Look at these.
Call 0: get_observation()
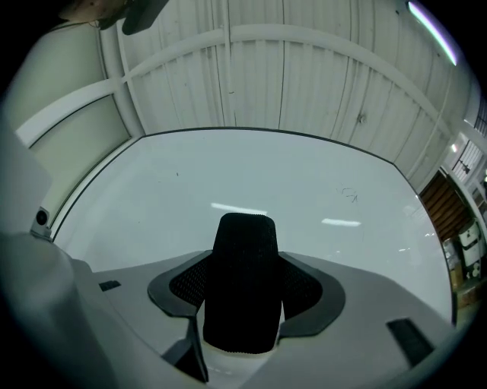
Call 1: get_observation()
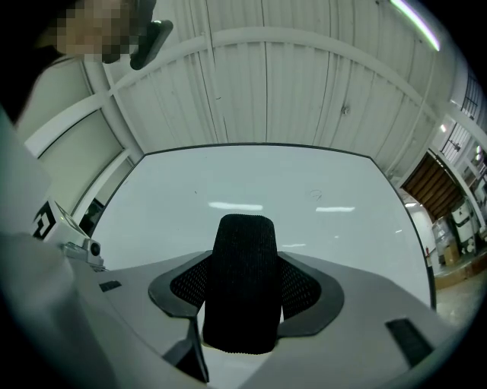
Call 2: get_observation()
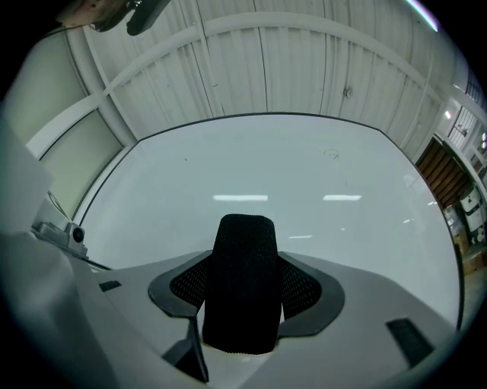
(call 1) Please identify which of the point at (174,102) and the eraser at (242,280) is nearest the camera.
The eraser at (242,280)
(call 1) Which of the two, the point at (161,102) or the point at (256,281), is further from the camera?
The point at (161,102)
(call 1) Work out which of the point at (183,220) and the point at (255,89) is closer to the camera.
The point at (183,220)
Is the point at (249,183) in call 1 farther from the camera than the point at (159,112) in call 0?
No
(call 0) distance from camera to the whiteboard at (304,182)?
About 0.182 metres
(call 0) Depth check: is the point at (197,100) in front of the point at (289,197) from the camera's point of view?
No
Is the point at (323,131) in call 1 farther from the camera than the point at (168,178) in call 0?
Yes
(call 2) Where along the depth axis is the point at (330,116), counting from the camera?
About 0.332 metres
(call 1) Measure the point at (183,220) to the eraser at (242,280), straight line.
About 0.227 metres
